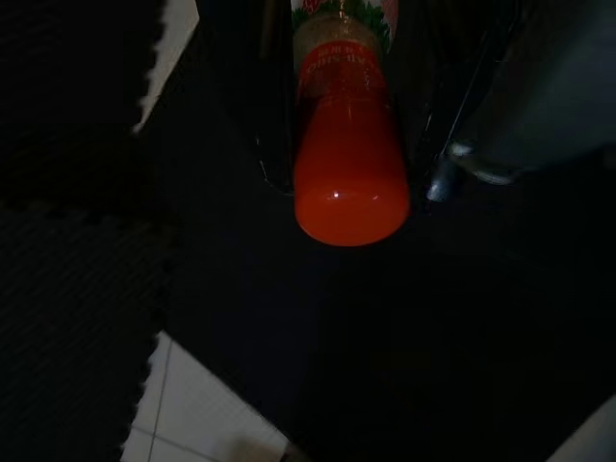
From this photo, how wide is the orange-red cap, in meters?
0.021
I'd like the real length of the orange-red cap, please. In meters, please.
0.049
